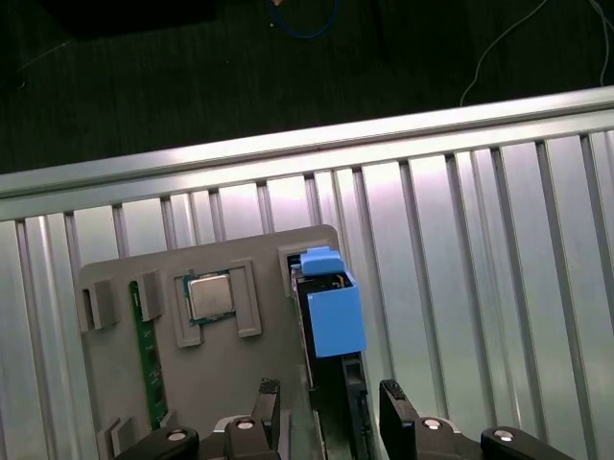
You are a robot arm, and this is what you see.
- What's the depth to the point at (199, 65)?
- 1.128 m from the camera.
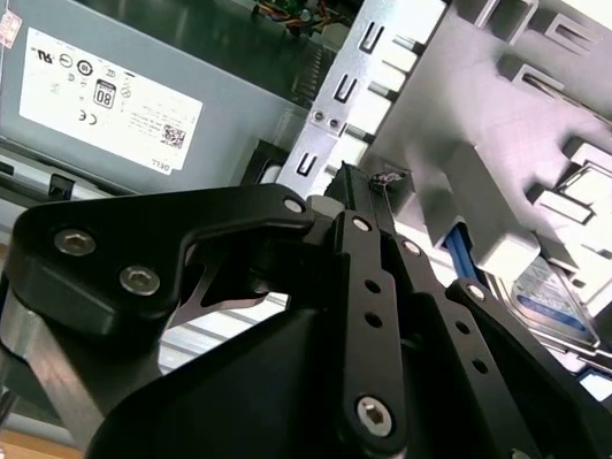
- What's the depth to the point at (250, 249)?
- 0.109 m from the camera.
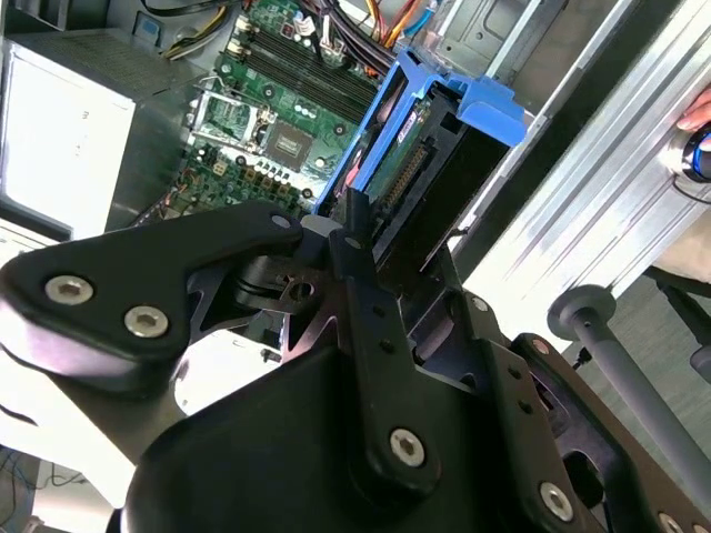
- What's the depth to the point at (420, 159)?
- 0.131 m from the camera.
